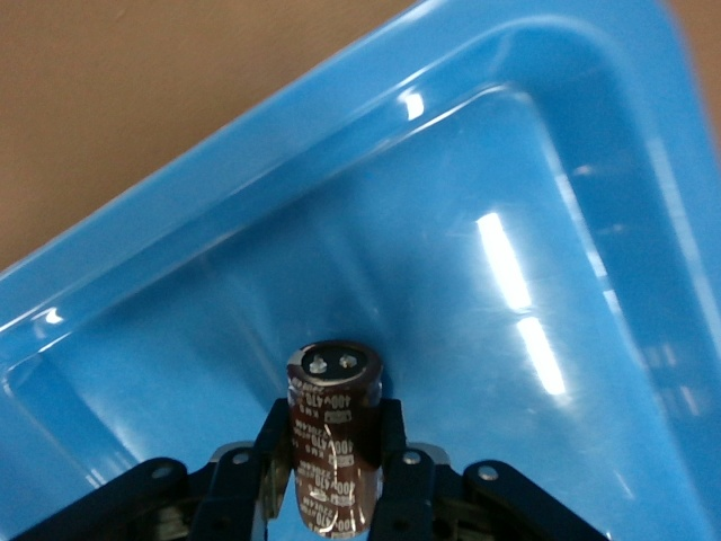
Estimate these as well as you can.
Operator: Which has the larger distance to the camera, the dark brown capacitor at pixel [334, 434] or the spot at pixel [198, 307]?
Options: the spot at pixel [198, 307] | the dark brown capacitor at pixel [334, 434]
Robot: the spot at pixel [198, 307]
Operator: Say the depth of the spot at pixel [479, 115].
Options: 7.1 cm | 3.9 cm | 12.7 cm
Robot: 12.7 cm
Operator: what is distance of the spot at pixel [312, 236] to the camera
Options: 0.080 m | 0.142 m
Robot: 0.142 m
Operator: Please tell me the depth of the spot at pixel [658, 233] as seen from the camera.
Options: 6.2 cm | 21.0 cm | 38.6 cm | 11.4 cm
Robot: 11.4 cm
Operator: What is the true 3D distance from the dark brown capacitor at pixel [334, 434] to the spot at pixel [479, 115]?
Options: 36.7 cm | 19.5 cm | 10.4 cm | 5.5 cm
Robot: 10.4 cm
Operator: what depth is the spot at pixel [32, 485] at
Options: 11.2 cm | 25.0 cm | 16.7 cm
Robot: 16.7 cm
